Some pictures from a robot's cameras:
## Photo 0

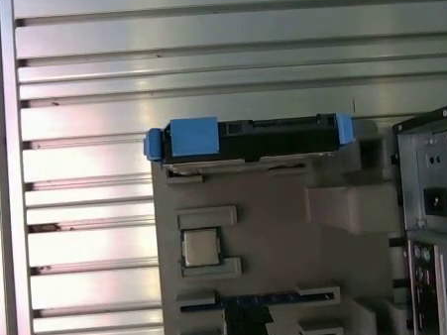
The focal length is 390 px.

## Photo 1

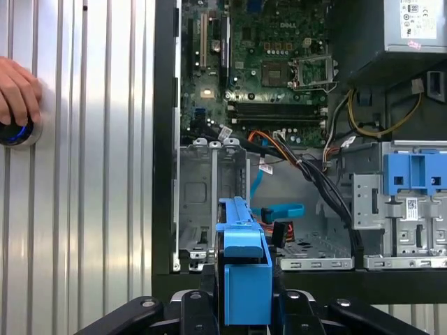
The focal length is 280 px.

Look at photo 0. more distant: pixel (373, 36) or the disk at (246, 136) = Pixel (373, 36)
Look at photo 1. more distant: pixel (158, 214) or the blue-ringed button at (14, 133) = The blue-ringed button at (14, 133)
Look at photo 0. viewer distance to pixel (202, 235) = 36 cm
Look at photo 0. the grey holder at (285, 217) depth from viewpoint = 37 cm
